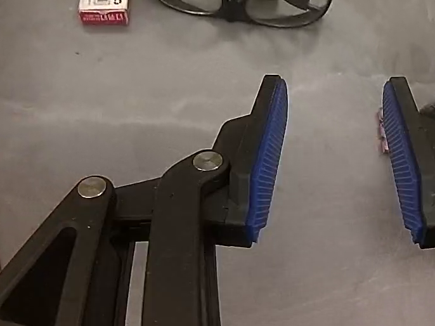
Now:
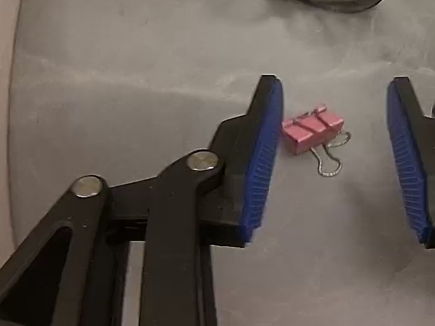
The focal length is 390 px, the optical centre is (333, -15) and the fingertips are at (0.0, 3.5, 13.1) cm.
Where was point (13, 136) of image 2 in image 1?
out of view
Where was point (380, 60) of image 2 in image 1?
[331, 72]
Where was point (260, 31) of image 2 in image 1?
[209, 56]
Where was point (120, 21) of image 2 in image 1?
[77, 61]
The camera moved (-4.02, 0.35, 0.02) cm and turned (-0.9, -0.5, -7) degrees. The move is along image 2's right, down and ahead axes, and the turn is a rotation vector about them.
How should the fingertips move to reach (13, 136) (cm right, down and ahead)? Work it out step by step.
Same point in image 1: out of view, so can't triangulate
Estimated depth ≈ 14.7 cm
Right of the camera ≈ -17.5 cm
Down from the camera ≈ 8.2 cm
Offset = (right, down, depth) - fingertips = (-17.5, 8.2, 14.7) - (0.0, 3.5, 13.1) = (-17.5, 4.7, 1.6) cm
Would the fingertips close on that exact spot? no
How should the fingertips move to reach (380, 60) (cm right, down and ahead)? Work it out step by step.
Same point in image 1: (331, 72)
Lens distortion: small
Corrected for the turn = (331, 72) rotated by (0.9, 0.5, 7) degrees = (324, 65)
Shift in x = 324 - 380 = -56 px
Pixels from centre = 324 - 333 = -9 px
Depth = (focal length × move right - pixels from centre × move ahead) / shift = (390 × (-4.02) - (-9) × 0.02) / (-56) = (-1567.8 - (-0.18)) / (-56) = -1567.62 / (-56) = 28.0 cm
Right of the camera = (x - centre x) × depth / focal length = (380 - 333) × 28.0 / 390 = 3.4 cm
Down from the camera = (y - centre y) × depth / focal length = (60 - (-15)) × 28.0 / 390 = 5.4 cm
Offset = (right, down, depth) - fingertips = (3.4, 5.4, 28.0) - (0.0, 3.5, 13.1) = (3.4, 1.9, 14.9) cm
Would the fingertips close on that exact spot? no
